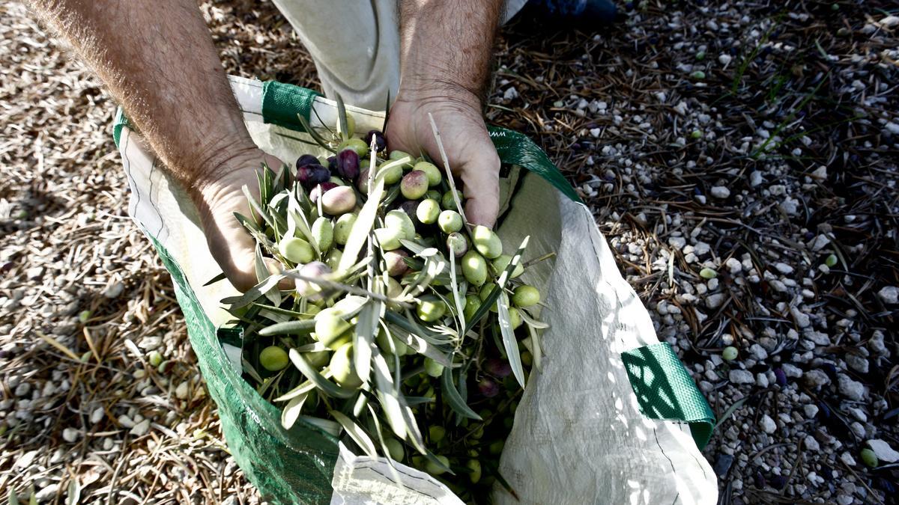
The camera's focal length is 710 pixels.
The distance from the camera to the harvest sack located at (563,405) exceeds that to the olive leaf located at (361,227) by 0.093 meters.
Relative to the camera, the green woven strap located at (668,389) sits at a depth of 0.483 meters.
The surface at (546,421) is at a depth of 0.569 meters.
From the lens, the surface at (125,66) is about 0.614 meters away.
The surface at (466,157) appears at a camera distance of 0.600 meters.
